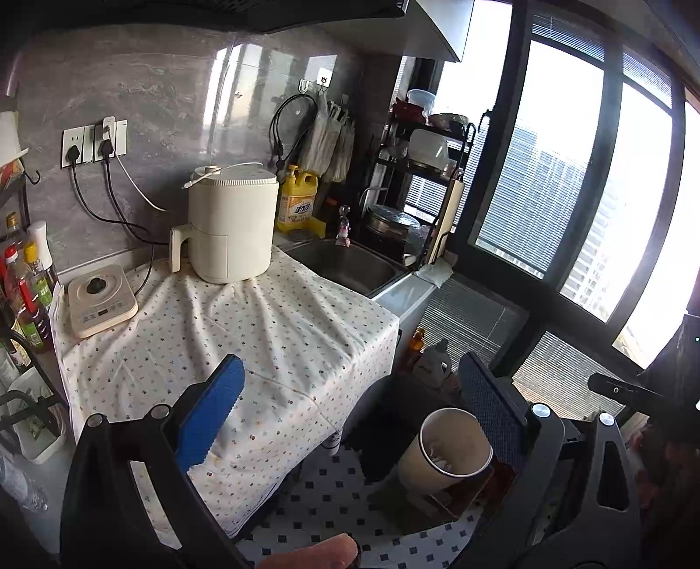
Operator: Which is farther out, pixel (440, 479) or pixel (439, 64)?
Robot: pixel (439, 64)
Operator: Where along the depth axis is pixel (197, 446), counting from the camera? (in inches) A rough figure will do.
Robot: 3
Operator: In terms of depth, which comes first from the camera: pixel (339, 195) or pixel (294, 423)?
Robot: pixel (294, 423)
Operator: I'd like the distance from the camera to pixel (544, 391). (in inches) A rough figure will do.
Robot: 37
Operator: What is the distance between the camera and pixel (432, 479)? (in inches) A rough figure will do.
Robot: 22
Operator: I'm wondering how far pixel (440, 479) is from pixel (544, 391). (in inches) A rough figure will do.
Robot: 31
